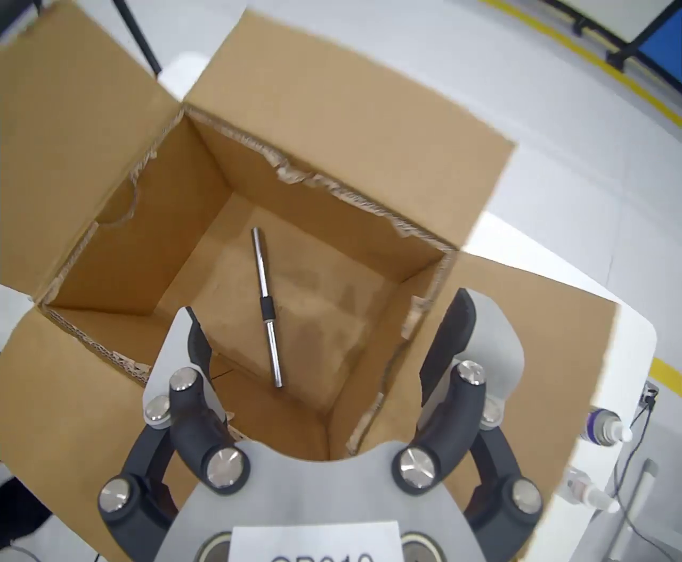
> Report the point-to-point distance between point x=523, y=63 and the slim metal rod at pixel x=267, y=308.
approximately 197 centimeters
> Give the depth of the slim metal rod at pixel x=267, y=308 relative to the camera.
approximately 35 centimeters
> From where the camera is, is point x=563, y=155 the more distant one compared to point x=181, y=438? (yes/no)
yes
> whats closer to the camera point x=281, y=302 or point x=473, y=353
point x=473, y=353
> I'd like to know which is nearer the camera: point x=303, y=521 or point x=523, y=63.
point x=303, y=521
